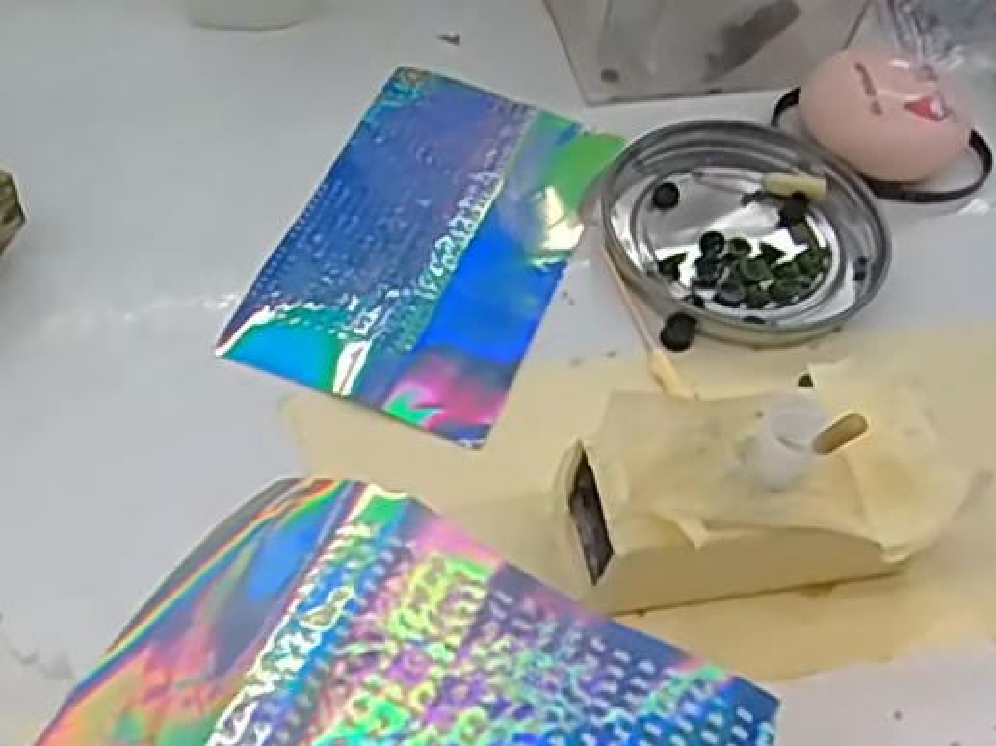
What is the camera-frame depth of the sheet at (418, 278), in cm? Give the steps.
Opposite edges: (491, 92), (348, 400)
True span parallel to the image plane ≈ 9.7 cm
Apparent span = √((491 − 348)² + (400 − 92)²) = 340 px
Focal length ≈ 1100 px
Depth = focal length × true span ÷ apparent span = 1100 × 9.7 ÷ 340 = 31.4 cm
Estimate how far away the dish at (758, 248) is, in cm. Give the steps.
Opposite edges: (602, 235), (891, 235)
True span parallel to the image plane ≈ 8.3 cm
Apparent span = 891 − 602 = 289 px
Depth = focal length × true span ÷ apparent span = 1100 × 8.3 ÷ 289 = 31.6 cm
